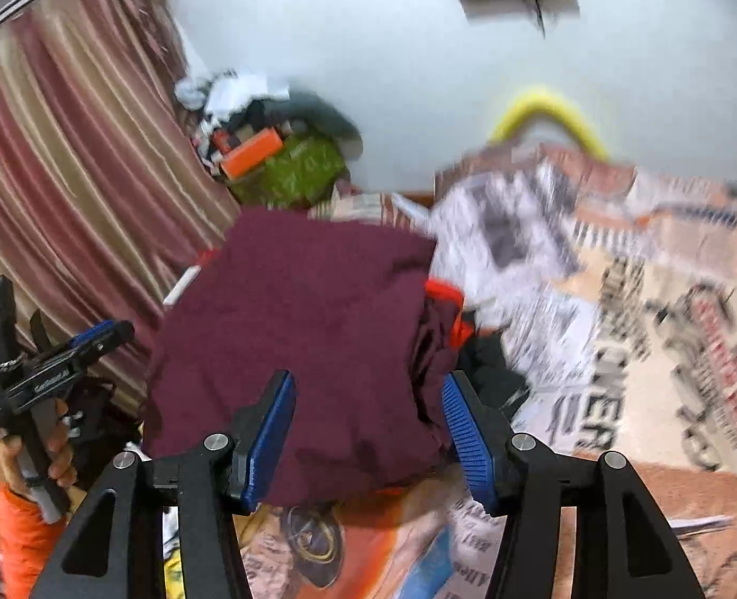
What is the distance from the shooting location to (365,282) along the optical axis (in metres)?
0.228

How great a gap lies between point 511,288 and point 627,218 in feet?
0.854

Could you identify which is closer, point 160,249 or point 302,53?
point 302,53

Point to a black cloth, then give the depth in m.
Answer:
(493, 372), 0.358 m

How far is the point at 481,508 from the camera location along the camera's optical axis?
10.78 inches

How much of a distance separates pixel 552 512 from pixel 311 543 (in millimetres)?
423

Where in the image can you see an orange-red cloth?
[461,332]

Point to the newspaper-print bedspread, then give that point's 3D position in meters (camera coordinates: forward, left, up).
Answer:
(614, 361), at (0.271, -0.264, -0.066)

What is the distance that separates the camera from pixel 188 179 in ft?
4.591

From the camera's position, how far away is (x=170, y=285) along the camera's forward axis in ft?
4.683

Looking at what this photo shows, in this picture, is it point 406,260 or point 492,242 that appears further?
point 492,242

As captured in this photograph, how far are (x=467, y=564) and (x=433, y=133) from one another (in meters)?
1.441

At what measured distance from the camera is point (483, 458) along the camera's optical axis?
3.05 inches

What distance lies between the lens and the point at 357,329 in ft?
0.708

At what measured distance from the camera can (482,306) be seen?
434 millimetres

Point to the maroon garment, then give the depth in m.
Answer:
(302, 350), 0.222 m

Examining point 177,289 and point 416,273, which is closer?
point 416,273

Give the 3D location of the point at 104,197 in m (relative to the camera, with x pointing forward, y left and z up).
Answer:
(1.096, 1.232, 0.478)

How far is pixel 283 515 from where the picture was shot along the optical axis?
38.1 cm

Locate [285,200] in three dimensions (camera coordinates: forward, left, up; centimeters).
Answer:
(139.9, 37.8, 44.7)

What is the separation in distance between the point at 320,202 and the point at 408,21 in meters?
0.932
